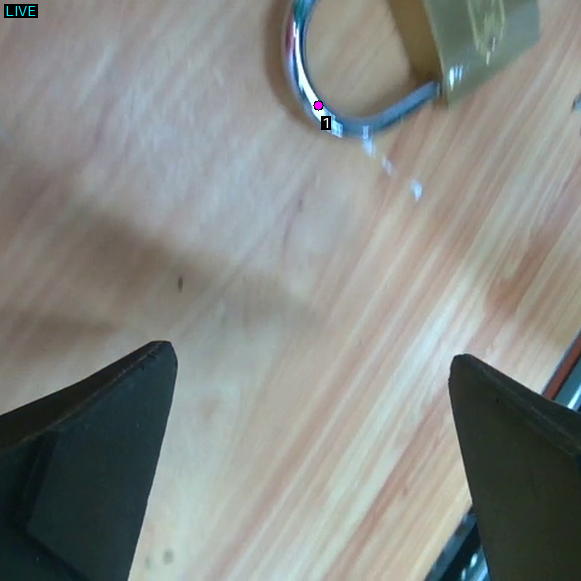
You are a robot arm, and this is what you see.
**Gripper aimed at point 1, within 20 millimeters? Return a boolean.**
false

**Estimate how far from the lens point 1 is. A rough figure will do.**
~166 millimeters

